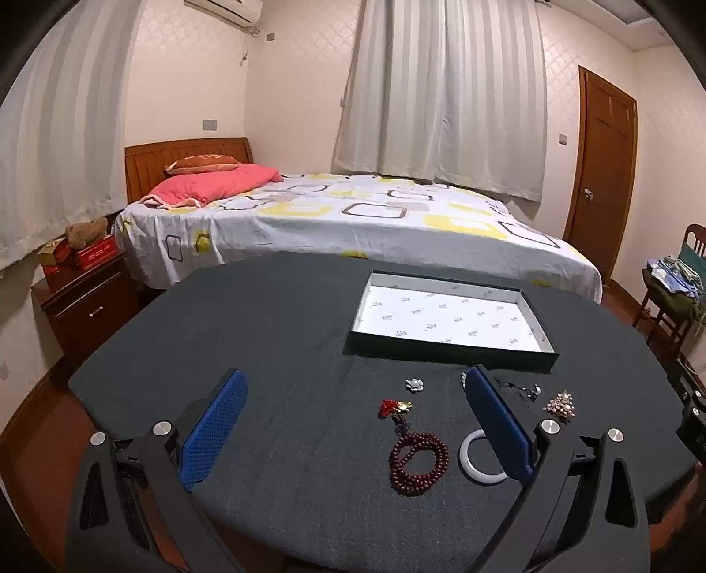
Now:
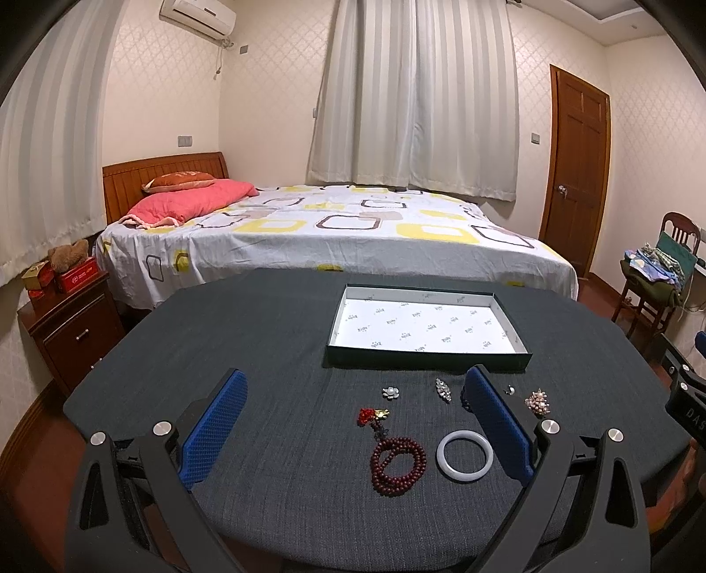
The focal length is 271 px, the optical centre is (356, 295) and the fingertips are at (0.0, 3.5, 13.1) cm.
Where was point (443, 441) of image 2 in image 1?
[467, 439]
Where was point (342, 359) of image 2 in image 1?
[366, 346]
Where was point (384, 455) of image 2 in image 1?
[405, 451]
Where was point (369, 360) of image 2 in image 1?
[394, 349]
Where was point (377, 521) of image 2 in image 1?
[392, 522]
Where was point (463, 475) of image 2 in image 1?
[485, 477]
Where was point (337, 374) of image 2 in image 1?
[359, 362]
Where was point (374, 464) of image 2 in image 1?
[394, 460]
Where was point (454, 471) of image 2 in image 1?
[476, 472]
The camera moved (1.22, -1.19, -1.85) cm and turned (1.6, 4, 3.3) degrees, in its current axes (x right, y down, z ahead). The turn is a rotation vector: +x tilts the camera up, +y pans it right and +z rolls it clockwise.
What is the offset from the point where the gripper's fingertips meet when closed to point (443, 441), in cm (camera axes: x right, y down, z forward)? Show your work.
In image 1: (467, 439)
Lens distortion: too large to triangulate
Estimated depth: about 26.9 cm
Right of the camera: about 10.0 cm
Down from the camera: about 17.0 cm
Offset = (right, down, depth) - fingertips = (10.0, 17.0, 26.9) - (0.0, 3.5, 13.1) = (10.0, 13.5, 13.8) cm
Between the fingers? no
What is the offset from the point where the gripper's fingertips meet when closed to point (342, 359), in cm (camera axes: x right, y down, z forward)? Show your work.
In image 1: (366, 346)
Lens distortion: small
Corrected for the turn = (366, 346) rotated by (-1.6, -4, -3.3) degrees = (350, 354)
Disparity in x = 350 - 342 = 8 px, too small to triangulate
Estimated depth: about 39.2 cm
Right of the camera: about -2.1 cm
Down from the camera: about 9.5 cm
Offset = (right, down, depth) - fingertips = (-2.1, 9.5, 39.2) - (0.0, 3.5, 13.1) = (-2.1, 6.0, 26.1) cm
Between the fingers? no
